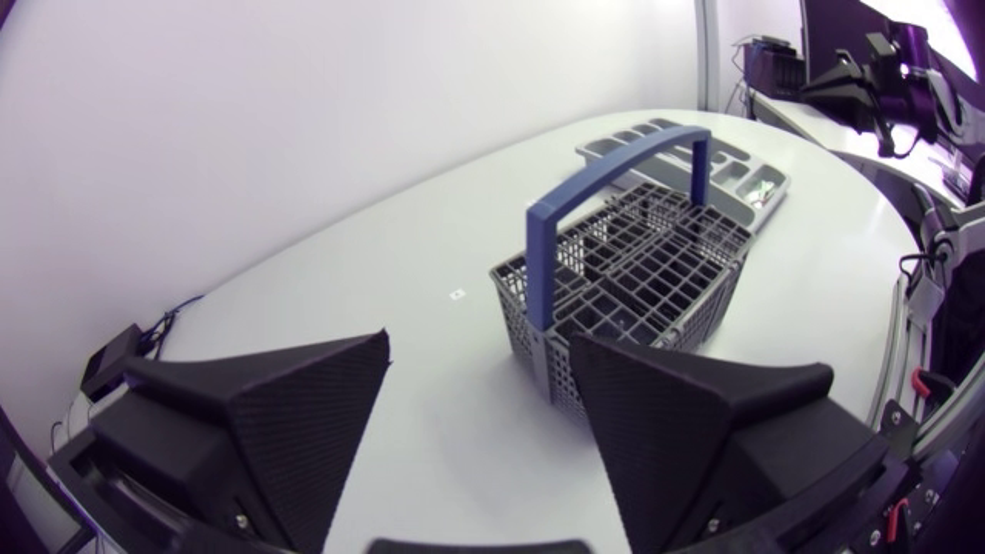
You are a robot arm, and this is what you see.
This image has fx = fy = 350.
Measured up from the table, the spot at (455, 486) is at 0 cm.
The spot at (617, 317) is 11 cm above the table.
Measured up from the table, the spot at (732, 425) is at 26 cm.
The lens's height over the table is 31 cm.
